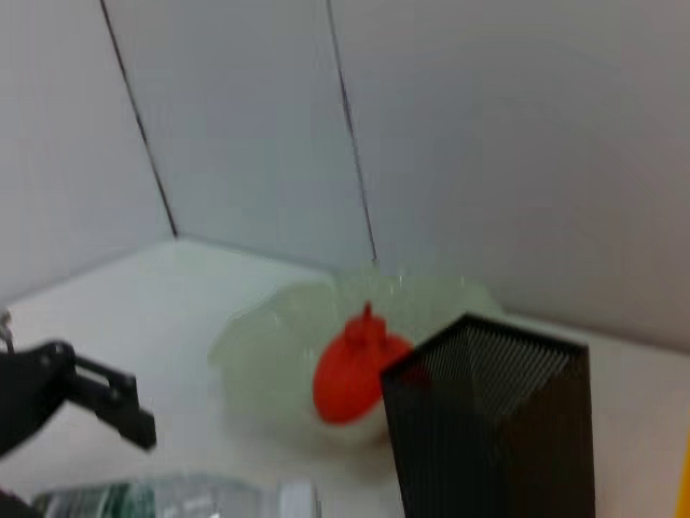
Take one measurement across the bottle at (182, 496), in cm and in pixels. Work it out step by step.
True span ≈ 15.1 cm
Opposite edges: (37, 496), (315, 496)
Span in the image = 315 - 37 = 278 px
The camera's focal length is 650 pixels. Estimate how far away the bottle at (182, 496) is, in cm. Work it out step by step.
Depth = focal length · true span / span in the image = 650 · 15.1 / 278 = 35.3 cm
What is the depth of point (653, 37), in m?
0.408
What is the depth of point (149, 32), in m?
0.793
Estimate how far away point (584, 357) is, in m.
0.307
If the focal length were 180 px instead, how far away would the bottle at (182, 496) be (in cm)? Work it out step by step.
Depth = focal length · true span / span in the image = 180 · 15.1 / 278 = 9.8 cm
